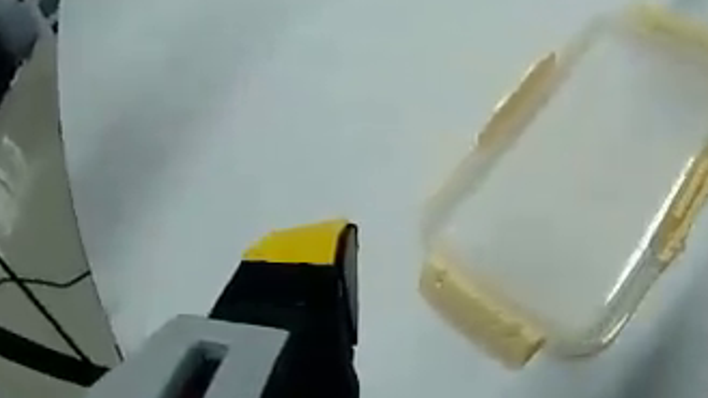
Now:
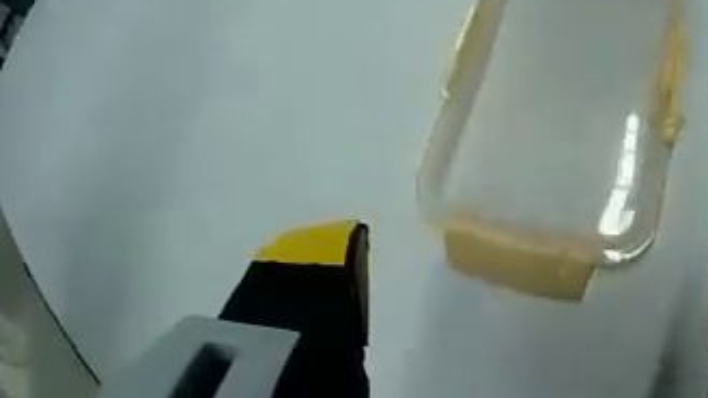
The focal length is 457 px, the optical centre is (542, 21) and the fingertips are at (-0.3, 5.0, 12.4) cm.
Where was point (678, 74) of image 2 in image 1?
[698, 200]
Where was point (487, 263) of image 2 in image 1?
[454, 305]
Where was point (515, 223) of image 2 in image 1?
[487, 283]
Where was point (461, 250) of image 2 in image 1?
[435, 285]
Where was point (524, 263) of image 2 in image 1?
[484, 319]
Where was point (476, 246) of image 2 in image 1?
[449, 287]
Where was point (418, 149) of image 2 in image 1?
[437, 180]
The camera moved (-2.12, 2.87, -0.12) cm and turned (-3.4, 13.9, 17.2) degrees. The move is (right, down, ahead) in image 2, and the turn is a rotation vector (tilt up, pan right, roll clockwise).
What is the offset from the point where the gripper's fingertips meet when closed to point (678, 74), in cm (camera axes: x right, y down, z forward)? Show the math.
In image 1: (698, 200)
Lens distortion: too large to triangulate
Estimated depth ≈ 21.1 cm
Right of the camera ≈ 6.6 cm
Down from the camera ≈ 2.5 cm
Offset = (right, down, depth) − fingertips = (6.6, 2.5, 21.1) − (-0.3, 5.0, 12.4) = (6.9, -2.5, 8.7) cm
Would closing now pinch that exact spot? no
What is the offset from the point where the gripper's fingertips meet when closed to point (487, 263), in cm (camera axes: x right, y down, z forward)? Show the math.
In image 1: (454, 305)
Lens distortion: too large to triangulate
Estimated depth ≈ 17.4 cm
Right of the camera ≈ -2.3 cm
Down from the camera ≈ 10.3 cm
Offset = (right, down, depth) − fingertips = (-2.3, 10.3, 17.4) − (-0.3, 5.0, 12.4) = (-2.0, 5.3, 5.0) cm
Would closing now pinch that exact spot? no
